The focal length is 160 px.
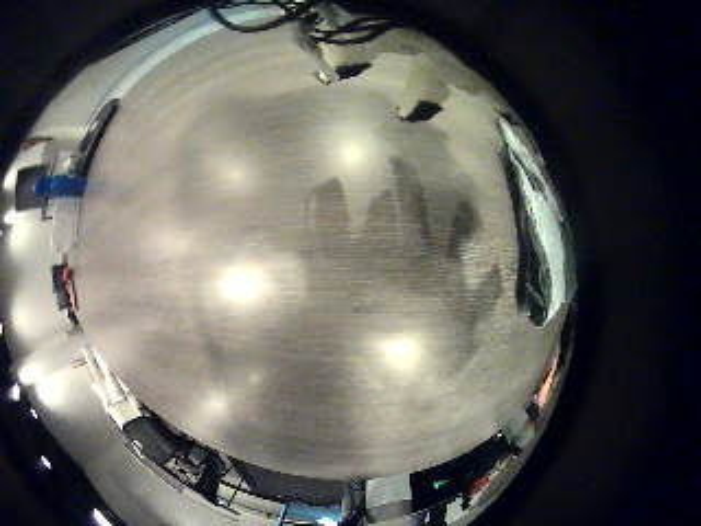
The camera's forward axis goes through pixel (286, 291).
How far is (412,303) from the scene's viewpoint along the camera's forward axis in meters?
0.09

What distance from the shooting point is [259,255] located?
108 mm

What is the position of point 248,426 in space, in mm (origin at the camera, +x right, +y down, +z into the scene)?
(-41, 152, 150)

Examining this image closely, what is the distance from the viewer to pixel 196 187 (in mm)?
112

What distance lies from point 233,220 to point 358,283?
95 millimetres

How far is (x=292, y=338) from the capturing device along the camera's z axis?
0.373 ft

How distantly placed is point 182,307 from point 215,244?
7.0 centimetres

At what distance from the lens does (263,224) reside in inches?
4.08

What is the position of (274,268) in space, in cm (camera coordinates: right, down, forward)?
(-0.7, -1.5, 10.7)

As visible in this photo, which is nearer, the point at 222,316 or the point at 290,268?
the point at 290,268

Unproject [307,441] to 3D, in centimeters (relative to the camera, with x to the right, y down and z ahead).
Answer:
(2.4, 15.8, 13.3)

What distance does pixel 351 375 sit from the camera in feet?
0.35

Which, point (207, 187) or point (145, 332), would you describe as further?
point (145, 332)

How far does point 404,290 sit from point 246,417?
0.617 feet

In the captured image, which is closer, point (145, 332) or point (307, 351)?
point (307, 351)

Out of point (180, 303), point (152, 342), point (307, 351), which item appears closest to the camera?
point (307, 351)

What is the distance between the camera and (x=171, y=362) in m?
0.16

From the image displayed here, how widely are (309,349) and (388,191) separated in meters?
0.12

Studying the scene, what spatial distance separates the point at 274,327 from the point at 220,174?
125mm

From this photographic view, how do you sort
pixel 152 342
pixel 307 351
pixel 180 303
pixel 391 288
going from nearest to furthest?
pixel 391 288 < pixel 307 351 < pixel 180 303 < pixel 152 342

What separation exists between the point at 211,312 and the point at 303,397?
0.344 ft

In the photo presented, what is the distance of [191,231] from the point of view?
0.394ft

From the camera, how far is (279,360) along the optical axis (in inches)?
4.73
